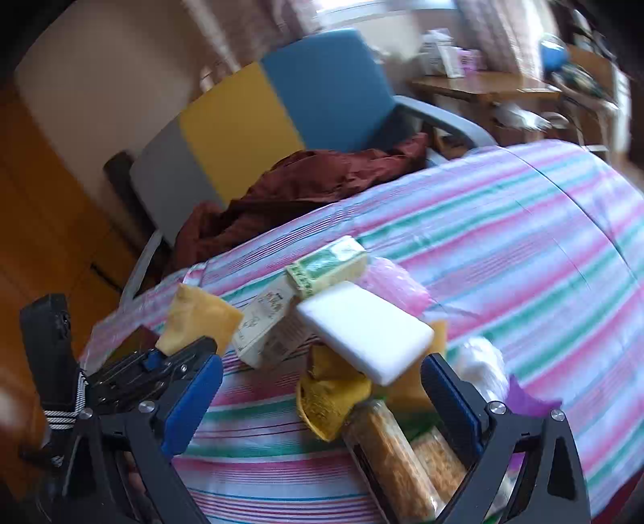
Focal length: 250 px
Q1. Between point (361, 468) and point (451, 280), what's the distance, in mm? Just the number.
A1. 198

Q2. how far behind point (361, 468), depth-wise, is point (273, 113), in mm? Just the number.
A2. 559

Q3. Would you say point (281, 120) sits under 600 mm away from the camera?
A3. no

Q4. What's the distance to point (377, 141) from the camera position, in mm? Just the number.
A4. 772

